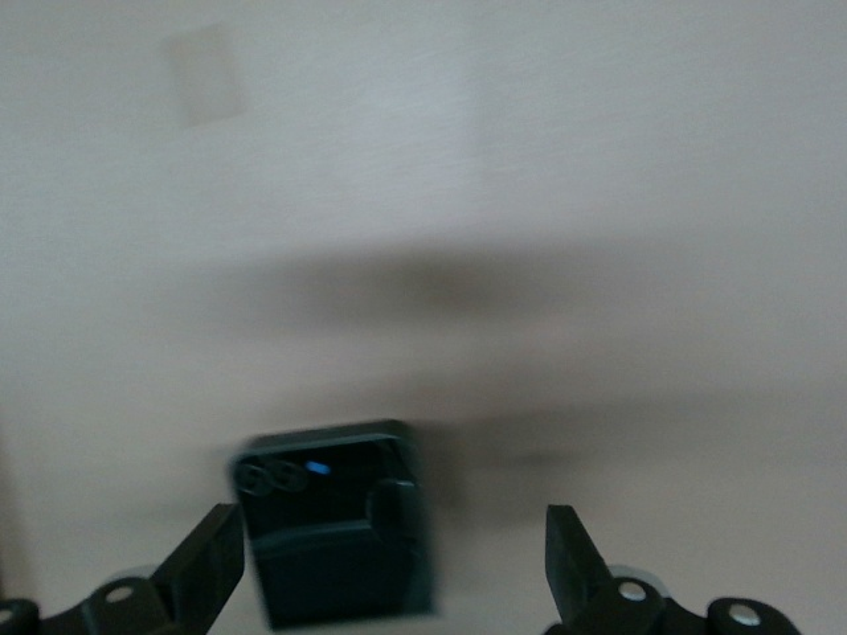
Question: Question for the scene: gripper goes 0.4 in ahead in its facing direction — is the squarish black folded phone near (x=336, y=528) still beyond it? Reply YES or NO.
Answer: YES

Question: Quick one: lateral offset from the jaws to the squarish black folded phone near (x=336, y=528)? Roughly is fine.
Answer: Left by 1 in

Question: In the image, to point at the squarish black folded phone near (x=336, y=528), up or down for the end effector?
Answer: Down

